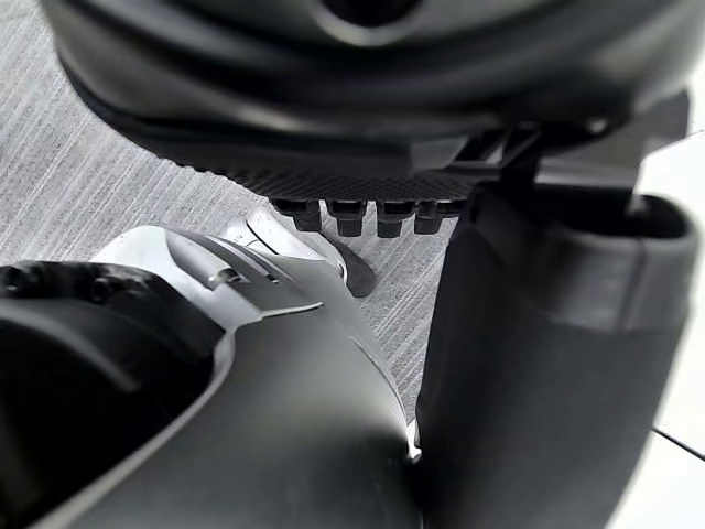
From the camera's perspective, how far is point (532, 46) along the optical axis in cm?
4.2

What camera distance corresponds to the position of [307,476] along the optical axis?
0.198ft

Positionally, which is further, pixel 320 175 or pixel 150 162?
pixel 150 162

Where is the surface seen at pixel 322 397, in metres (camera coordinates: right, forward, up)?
(-0.011, 0.078, -0.027)

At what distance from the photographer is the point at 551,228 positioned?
44mm

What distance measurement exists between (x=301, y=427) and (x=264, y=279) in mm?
74

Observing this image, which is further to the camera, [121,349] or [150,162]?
[150,162]

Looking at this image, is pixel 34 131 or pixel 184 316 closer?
pixel 184 316

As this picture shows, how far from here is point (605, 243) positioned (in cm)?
4.1

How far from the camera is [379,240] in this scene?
1.941 feet

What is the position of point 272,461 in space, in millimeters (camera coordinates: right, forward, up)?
(-17, 57, -31)

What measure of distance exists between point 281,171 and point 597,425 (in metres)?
0.072

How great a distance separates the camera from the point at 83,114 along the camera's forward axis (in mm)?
575

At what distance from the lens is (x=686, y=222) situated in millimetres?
44

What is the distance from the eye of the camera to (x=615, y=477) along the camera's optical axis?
5.1cm

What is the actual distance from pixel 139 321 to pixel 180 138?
3.9 centimetres

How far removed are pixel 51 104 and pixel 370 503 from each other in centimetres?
83.7

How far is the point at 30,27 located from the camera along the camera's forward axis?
1.824 ft

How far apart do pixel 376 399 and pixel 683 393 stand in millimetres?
306

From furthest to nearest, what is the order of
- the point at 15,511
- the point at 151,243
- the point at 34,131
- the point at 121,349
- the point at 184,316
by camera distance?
the point at 34,131 > the point at 151,243 > the point at 184,316 > the point at 121,349 > the point at 15,511

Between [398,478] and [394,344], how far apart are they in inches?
21.30

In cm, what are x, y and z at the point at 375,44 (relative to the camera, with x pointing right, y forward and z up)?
(0.1, 4.4, 3.1)

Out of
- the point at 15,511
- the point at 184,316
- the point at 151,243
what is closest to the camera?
the point at 15,511
